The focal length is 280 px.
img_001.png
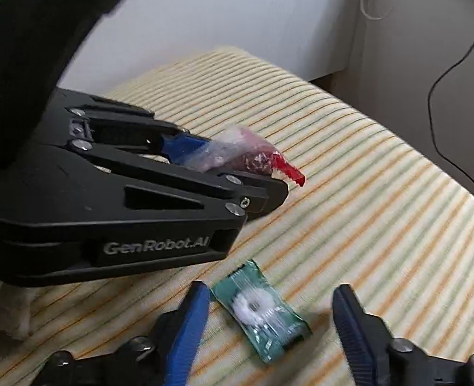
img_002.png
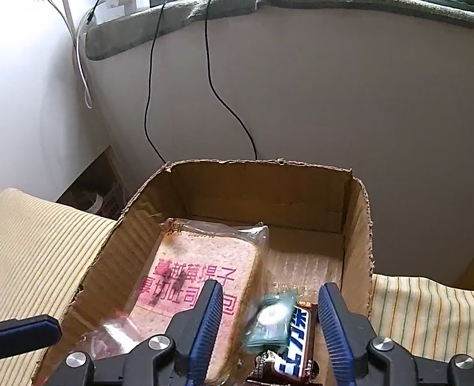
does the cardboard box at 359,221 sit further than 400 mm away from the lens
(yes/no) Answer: no
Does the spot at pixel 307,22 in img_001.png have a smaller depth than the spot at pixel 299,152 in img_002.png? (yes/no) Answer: yes
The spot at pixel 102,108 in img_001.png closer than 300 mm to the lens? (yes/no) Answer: yes
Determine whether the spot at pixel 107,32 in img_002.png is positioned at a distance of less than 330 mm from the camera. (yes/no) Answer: no
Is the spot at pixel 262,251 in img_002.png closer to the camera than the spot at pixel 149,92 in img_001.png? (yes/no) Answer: yes
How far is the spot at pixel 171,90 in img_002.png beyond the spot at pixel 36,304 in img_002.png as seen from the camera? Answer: 293 mm
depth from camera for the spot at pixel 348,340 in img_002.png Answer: 72 mm
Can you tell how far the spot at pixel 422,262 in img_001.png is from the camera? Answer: 130 mm
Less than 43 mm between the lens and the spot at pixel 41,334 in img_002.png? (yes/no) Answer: no
